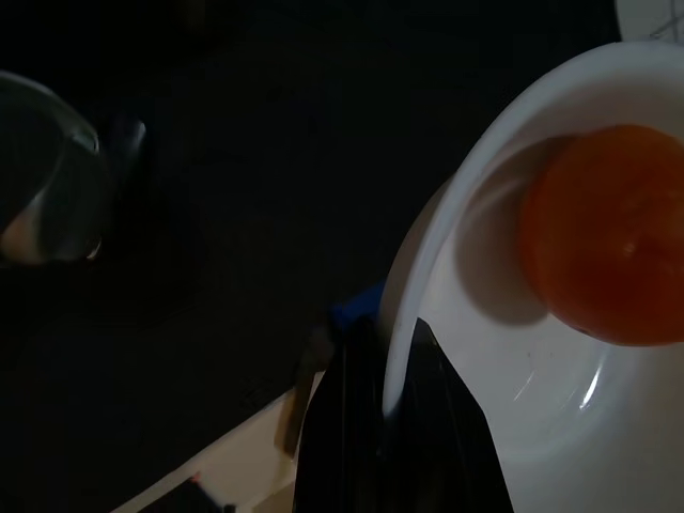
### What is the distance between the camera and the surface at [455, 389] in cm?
Around 7.3 centimeters.

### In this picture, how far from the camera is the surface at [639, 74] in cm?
Roughly 8.9 centimeters.

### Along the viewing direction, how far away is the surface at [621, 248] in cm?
Maybe 9.8 centimeters.

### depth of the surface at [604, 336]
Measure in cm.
11.6 centimeters.

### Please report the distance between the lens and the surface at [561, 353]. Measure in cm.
It's about 14.6 centimeters away.

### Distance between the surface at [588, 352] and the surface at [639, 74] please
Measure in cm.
Close to 9.7 centimeters.

